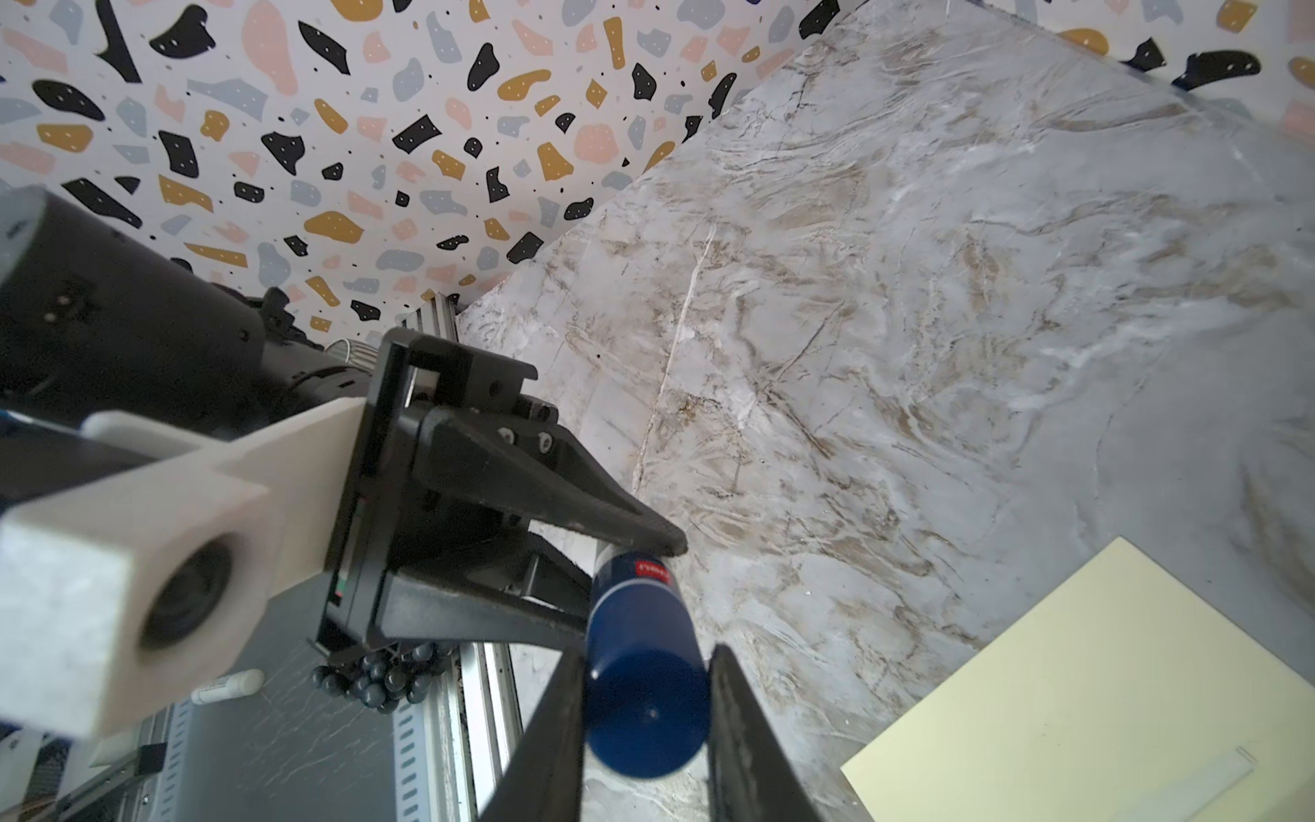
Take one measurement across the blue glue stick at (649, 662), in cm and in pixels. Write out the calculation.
True size ≈ 2.1 cm
Edge pixels: (587, 661), (703, 664)
Size in the image = √((703 - 587)² + (664 - 661)²) = 116 px
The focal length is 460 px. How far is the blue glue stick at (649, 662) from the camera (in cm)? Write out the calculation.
Distance = focal length · true size / size in the image = 460 · 2.1 / 116 = 8.3 cm
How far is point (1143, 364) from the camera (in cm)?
31.1
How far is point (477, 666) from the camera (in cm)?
43.6
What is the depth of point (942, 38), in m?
0.491
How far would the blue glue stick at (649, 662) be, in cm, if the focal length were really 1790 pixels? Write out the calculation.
Distance = focal length · true size / size in the image = 1790 · 2.1 / 116 = 32.4 cm
